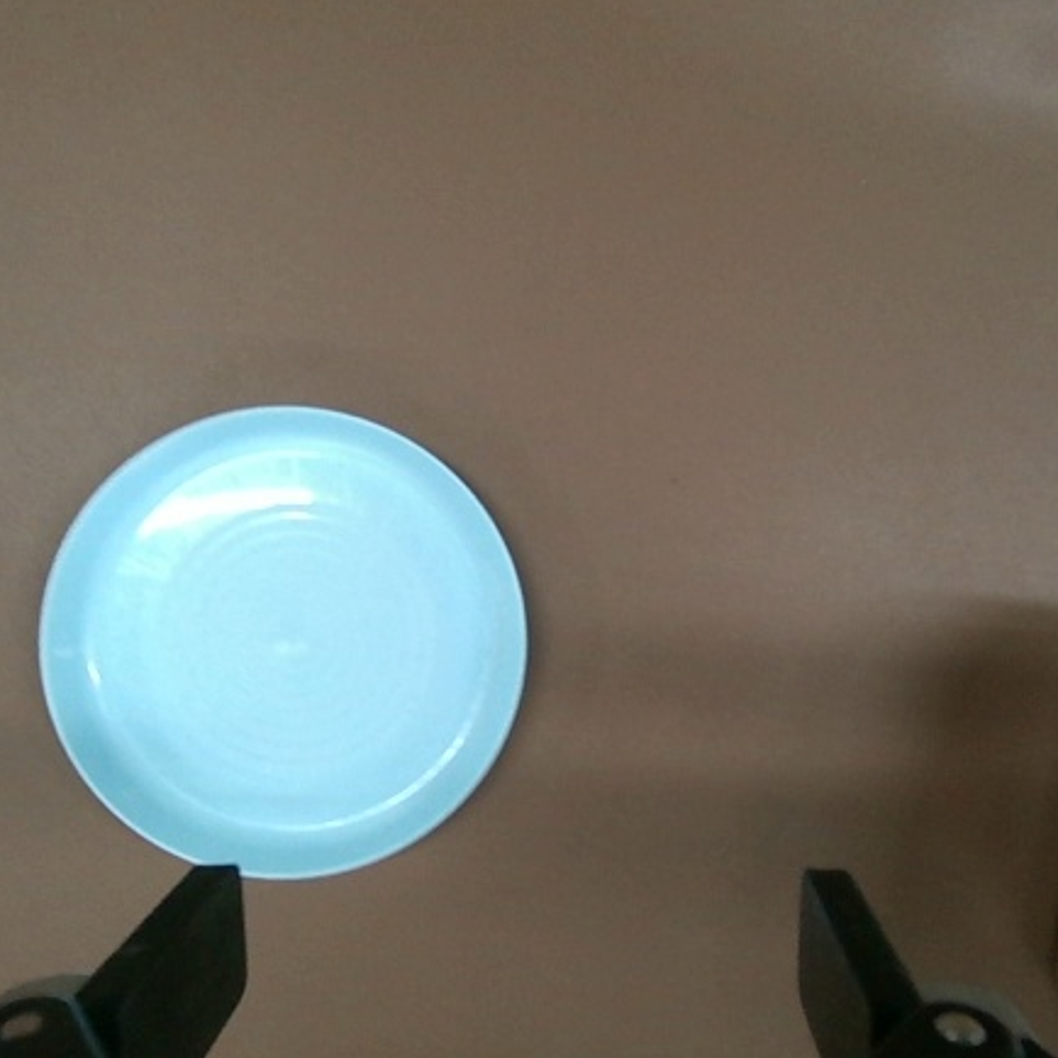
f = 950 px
Width-wise, the light blue plate near [284, 603] comes in at 18.6 cm.
The light blue plate near [284, 603] has a depth from the camera of 38.3 cm.
